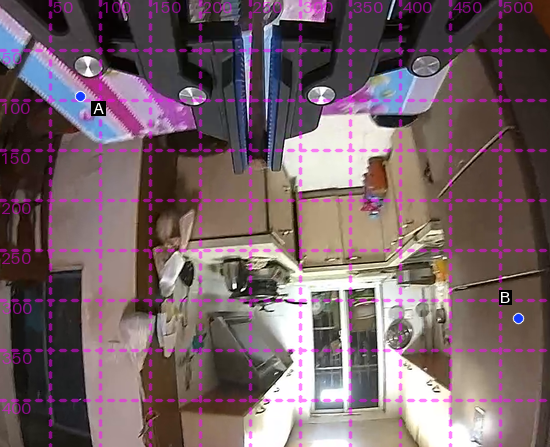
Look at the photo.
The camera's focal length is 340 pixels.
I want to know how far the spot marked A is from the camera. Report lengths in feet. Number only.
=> 1.8
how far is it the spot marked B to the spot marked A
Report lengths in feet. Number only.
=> 3.6
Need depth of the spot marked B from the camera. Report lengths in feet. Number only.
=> 2.1
